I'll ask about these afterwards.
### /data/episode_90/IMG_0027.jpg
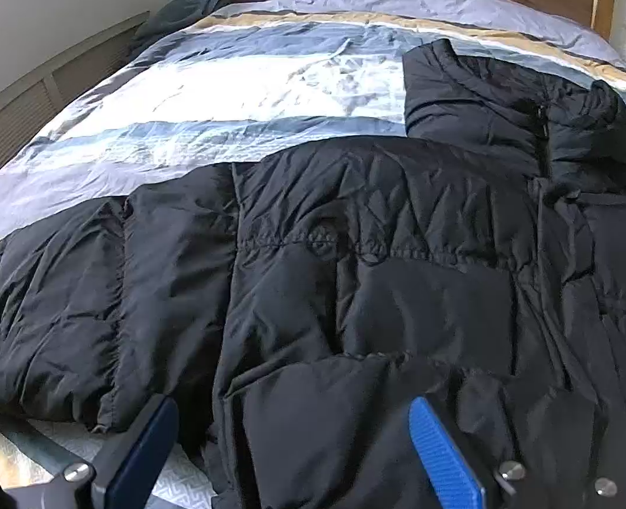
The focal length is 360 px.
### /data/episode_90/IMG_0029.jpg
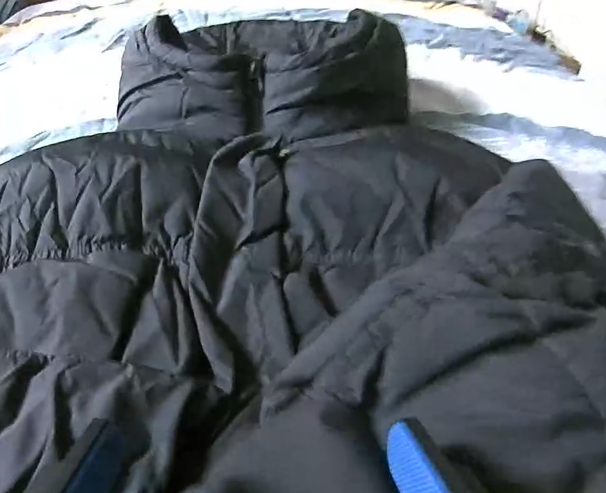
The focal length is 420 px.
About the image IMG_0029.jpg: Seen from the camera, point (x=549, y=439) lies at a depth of eleven centimetres.
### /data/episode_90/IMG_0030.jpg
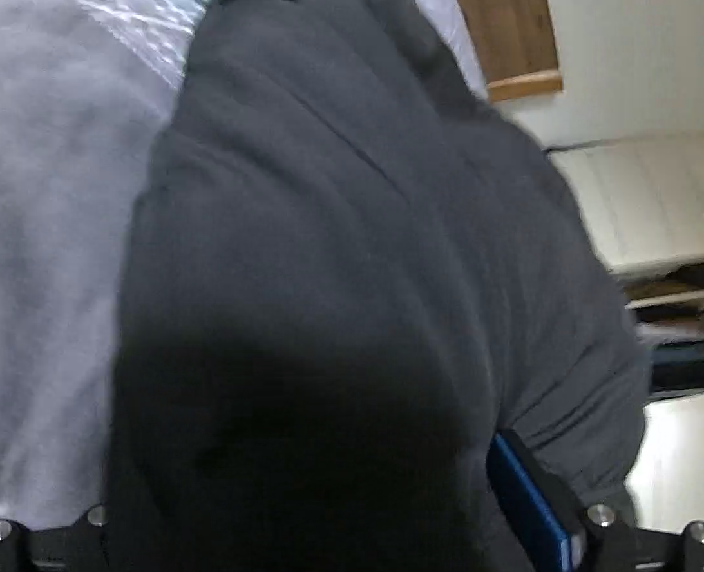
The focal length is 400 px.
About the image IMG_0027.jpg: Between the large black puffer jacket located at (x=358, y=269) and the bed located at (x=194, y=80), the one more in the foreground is the large black puffer jacket.
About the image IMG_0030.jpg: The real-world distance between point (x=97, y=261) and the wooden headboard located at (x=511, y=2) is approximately one hundred sixty-eight centimetres.
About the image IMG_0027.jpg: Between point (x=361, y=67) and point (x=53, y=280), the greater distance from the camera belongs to point (x=361, y=67).
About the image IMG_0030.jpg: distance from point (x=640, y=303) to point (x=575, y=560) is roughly one hundred ninety-five centimetres
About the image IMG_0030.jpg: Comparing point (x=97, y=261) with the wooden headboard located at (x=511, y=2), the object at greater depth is the wooden headboard located at (x=511, y=2).
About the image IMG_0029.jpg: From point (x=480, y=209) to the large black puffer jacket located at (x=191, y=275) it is seventeen centimetres.
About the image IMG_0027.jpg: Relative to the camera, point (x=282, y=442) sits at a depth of thirteen centimetres.
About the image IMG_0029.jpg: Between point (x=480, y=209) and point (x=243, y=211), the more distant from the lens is point (x=243, y=211).
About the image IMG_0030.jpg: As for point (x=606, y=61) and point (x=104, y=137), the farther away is point (x=606, y=61).
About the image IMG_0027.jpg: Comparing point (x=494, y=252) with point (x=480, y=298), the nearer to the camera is point (x=480, y=298).
